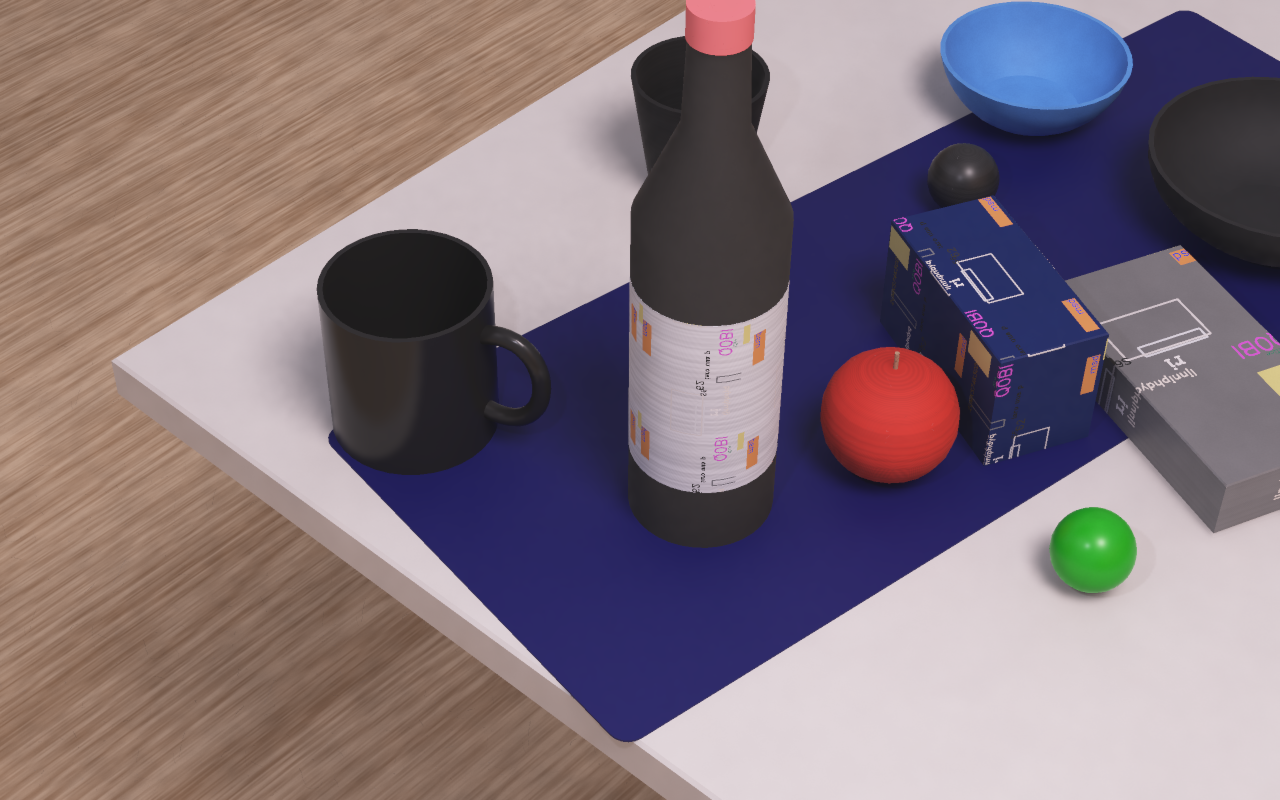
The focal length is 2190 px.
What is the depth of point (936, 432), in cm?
111.2
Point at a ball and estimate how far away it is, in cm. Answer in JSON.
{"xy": [962, 175], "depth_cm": 128.7}
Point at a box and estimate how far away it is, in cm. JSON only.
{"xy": [994, 327], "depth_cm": 112.8}
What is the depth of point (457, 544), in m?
1.115
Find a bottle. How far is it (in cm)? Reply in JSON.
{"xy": [708, 302], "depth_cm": 100.3}
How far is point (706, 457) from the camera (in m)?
1.071
